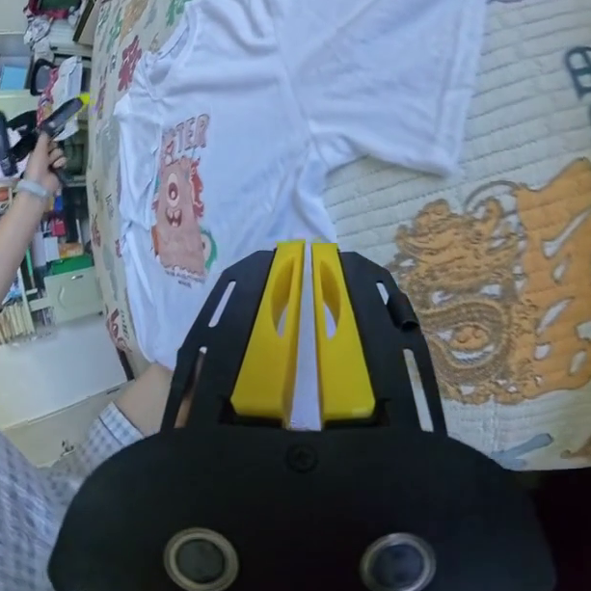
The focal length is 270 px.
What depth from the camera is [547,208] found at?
117mm

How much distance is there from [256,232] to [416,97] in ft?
0.627

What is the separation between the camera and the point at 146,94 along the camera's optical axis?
14.47 inches

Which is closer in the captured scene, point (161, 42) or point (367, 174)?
point (367, 174)

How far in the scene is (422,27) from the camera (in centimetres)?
11.7

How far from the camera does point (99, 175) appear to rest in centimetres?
63.2

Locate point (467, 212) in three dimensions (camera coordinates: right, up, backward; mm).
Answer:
(114, 52, -152)

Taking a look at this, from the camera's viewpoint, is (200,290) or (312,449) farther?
(200,290)

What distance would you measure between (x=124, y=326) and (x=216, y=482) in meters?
0.826

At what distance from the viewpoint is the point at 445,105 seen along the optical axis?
0.440 ft

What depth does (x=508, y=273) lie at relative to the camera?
146 mm

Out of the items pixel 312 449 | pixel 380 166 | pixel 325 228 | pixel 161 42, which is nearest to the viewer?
pixel 312 449

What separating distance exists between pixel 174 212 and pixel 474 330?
39.4 cm

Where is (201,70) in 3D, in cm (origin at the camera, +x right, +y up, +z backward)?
(-12.9, 28.3, -26.1)

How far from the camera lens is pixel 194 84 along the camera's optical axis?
275 mm

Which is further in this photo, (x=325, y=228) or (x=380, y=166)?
(x=325, y=228)

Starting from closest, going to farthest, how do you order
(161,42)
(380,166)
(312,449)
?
(312,449)
(380,166)
(161,42)

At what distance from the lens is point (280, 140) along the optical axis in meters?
0.224

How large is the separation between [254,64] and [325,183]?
16.0 cm

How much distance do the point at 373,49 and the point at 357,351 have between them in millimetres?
216

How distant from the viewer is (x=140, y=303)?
562 mm

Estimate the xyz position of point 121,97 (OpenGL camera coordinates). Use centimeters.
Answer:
(-41.5, 43.5, -44.4)

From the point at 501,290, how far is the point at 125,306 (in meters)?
0.789
